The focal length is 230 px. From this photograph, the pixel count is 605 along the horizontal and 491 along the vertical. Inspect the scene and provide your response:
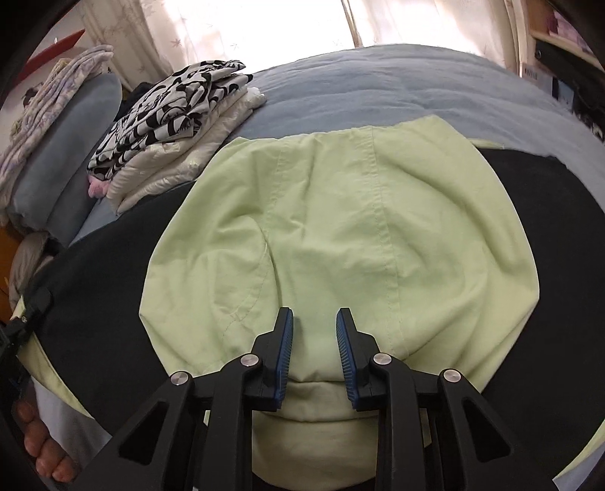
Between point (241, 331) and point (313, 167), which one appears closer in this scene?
point (241, 331)

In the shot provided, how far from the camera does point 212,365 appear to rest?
0.121 metres

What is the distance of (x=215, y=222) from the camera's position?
0.621ft

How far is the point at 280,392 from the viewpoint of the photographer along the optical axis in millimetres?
72

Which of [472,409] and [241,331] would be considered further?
[241,331]

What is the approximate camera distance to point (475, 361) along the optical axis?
3.68 inches

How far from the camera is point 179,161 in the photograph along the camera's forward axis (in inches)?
14.27

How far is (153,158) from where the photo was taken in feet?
1.129

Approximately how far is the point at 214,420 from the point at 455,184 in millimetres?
195

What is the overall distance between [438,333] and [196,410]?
0.118 metres

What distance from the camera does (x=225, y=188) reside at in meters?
0.199

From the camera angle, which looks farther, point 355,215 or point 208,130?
point 208,130

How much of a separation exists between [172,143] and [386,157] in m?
0.374

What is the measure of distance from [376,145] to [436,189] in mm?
67

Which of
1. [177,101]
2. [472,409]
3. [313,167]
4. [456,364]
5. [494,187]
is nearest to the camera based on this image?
[472,409]

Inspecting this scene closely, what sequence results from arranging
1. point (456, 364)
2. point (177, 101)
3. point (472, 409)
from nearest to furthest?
point (472, 409)
point (456, 364)
point (177, 101)

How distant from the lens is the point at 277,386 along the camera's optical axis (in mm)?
72

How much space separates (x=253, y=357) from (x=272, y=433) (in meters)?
0.064

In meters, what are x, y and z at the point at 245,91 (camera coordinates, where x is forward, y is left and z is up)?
(0.447, 0.146, 0.391)

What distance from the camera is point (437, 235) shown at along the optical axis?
0.435 ft

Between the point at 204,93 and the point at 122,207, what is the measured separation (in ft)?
1.072

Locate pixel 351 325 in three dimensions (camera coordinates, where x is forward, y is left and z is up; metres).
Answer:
(0.103, -0.021, -0.033)

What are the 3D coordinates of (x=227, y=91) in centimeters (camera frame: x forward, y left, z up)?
(38.4, 16.5, 34.4)
